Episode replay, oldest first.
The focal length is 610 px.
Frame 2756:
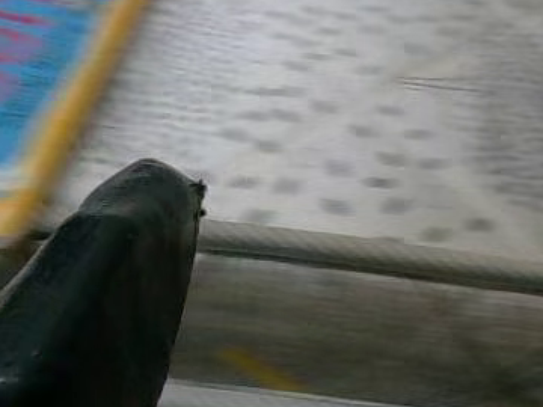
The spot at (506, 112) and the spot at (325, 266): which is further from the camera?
the spot at (506, 112)
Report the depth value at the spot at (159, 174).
9.6 centimetres
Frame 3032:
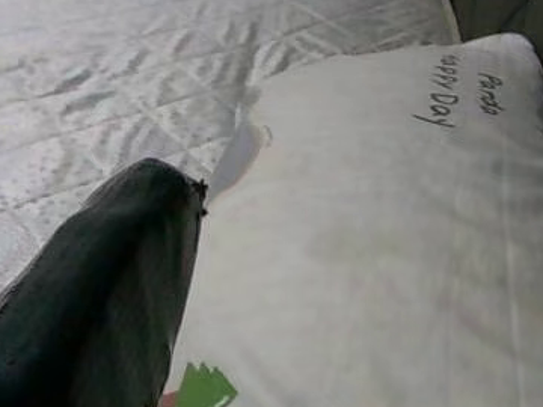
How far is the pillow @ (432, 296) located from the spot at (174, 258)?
25.0 centimetres
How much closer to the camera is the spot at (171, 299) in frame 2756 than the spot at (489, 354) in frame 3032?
20.0 centimetres
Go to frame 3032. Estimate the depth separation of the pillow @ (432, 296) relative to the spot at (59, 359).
25.7 centimetres
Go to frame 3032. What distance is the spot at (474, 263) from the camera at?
33.3 centimetres
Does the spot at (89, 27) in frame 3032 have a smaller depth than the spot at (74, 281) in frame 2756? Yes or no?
no
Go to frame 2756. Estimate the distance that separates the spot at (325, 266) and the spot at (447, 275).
4.1 centimetres
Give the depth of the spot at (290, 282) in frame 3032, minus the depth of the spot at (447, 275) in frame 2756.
14.9 centimetres
